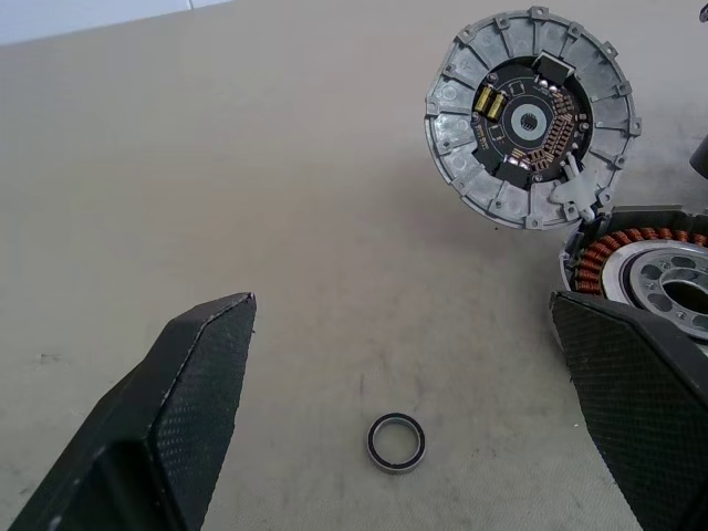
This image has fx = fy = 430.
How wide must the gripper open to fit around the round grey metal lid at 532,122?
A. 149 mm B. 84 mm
B
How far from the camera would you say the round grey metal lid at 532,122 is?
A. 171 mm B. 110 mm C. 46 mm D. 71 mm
A
